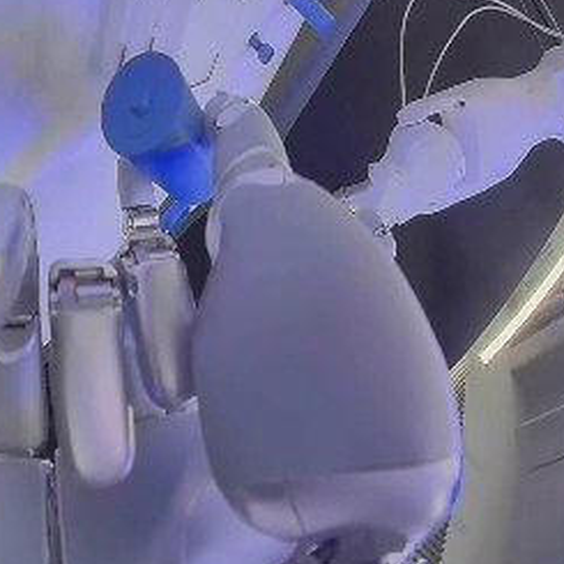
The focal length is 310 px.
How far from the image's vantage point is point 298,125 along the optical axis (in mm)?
820

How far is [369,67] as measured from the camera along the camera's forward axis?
0.67m

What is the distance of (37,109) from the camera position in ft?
0.31

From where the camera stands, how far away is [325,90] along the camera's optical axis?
2.447ft

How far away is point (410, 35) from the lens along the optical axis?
0.60 m

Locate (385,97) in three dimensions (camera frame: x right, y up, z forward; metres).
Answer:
(0.267, 0.348, 0.696)

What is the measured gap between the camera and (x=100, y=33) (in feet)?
0.32

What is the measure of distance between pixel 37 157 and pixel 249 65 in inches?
8.09

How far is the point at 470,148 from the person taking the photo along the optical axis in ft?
1.05

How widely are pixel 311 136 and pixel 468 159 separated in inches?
22.08

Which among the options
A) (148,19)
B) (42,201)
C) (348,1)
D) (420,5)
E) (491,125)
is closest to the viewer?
(148,19)

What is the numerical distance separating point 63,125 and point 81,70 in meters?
0.03

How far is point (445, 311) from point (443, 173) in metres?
0.98

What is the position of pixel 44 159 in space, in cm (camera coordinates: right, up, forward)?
(-11.6, 4.6, 11.8)

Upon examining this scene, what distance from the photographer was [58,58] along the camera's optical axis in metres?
0.09

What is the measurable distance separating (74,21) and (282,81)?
1.199 feet

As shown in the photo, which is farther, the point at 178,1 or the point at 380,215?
the point at 380,215

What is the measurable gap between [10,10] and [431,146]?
36.3 cm

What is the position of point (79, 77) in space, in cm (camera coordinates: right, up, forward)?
(-8.7, 7.1, 10.3)

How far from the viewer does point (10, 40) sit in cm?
6.3

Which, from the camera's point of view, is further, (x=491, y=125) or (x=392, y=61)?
(x=392, y=61)

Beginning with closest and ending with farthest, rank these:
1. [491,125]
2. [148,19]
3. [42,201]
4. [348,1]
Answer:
1. [148,19]
2. [42,201]
3. [491,125]
4. [348,1]

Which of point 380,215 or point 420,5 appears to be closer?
point 380,215
